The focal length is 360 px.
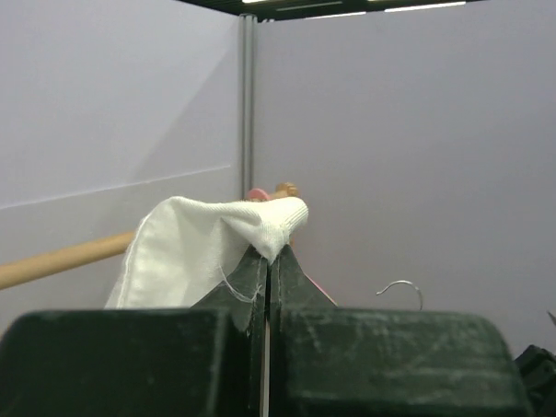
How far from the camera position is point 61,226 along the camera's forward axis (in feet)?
2.048

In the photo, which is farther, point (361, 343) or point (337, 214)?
point (337, 214)

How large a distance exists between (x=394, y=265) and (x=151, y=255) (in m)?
0.767

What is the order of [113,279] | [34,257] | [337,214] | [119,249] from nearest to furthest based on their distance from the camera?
[34,257], [119,249], [113,279], [337,214]

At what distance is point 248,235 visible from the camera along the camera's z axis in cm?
11.8

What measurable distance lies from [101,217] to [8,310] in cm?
21.0

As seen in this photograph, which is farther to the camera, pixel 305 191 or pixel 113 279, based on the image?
pixel 305 191

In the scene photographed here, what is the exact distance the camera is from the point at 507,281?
69.6cm

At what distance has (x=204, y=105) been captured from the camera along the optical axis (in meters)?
0.843

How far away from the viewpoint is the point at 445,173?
2.364 feet

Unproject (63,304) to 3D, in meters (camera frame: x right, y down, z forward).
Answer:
(-0.396, 0.177, 0.655)

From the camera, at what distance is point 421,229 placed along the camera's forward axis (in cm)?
77.2

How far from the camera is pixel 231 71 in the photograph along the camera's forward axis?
0.893 meters

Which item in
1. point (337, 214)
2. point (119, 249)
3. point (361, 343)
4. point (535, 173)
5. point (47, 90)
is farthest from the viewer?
point (337, 214)

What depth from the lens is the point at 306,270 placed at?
96.8cm

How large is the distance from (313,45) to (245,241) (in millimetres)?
802

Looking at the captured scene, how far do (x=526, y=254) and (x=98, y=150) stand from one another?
0.814 m

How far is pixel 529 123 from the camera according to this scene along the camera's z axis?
0.627m

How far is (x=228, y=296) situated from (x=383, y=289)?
824mm

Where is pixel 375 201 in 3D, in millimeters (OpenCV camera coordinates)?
(219, -17, 816)

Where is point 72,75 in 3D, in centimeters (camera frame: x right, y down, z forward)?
(-34.6, -22.4, 59.5)

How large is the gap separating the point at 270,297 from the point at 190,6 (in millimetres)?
830

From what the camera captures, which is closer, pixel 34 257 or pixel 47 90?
pixel 34 257
